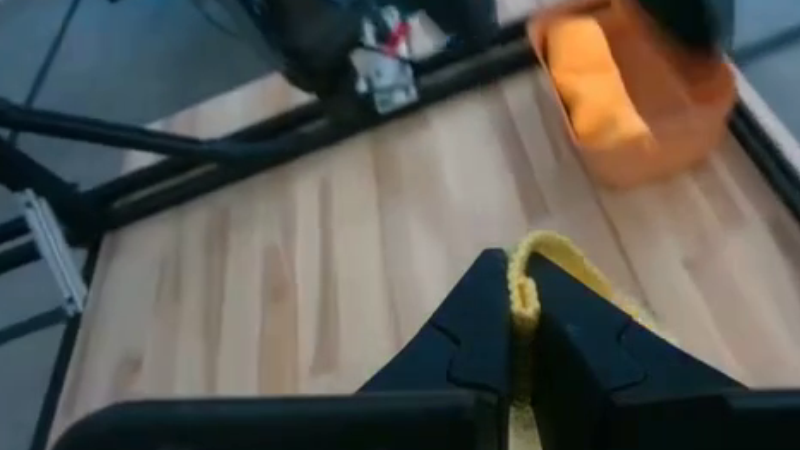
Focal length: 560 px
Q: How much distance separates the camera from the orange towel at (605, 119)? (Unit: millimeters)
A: Approximately 485 millimeters.
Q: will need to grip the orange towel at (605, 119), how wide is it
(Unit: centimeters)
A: That'd be about 6.0 centimeters.
